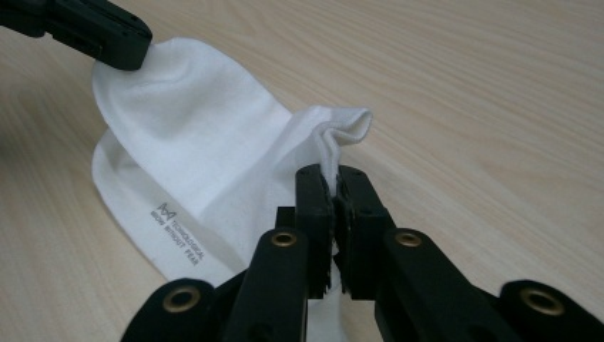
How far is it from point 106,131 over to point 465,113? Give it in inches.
About 9.5 inches.

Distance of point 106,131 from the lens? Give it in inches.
About 8.3 inches.

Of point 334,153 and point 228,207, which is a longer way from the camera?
Point 228,207.

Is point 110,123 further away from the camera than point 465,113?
No.

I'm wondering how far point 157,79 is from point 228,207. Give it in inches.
About 3.3 inches.

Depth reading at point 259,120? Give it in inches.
About 7.2 inches.

